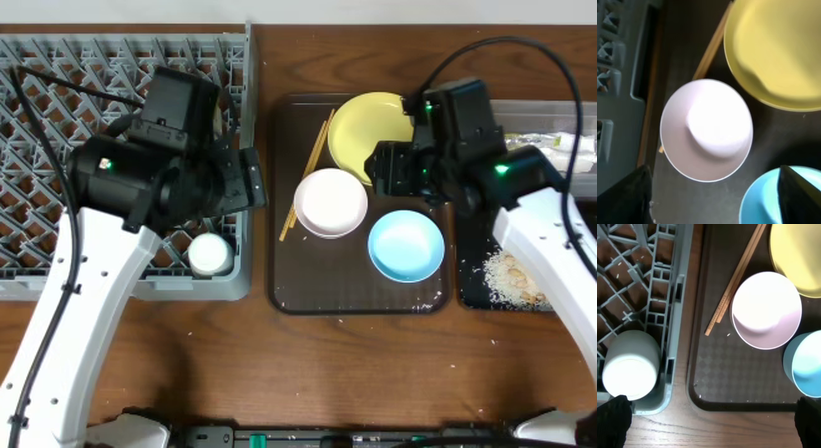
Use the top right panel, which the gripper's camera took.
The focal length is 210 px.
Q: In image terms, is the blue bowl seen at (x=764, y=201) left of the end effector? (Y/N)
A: N.
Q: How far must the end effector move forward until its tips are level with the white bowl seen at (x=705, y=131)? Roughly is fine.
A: 181 mm.
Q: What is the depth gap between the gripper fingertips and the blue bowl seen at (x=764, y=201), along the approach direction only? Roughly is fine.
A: 111 mm.
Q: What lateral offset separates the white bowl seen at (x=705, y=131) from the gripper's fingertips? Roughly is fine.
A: Left by 10 mm.
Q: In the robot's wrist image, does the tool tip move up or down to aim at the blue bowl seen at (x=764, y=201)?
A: Down.
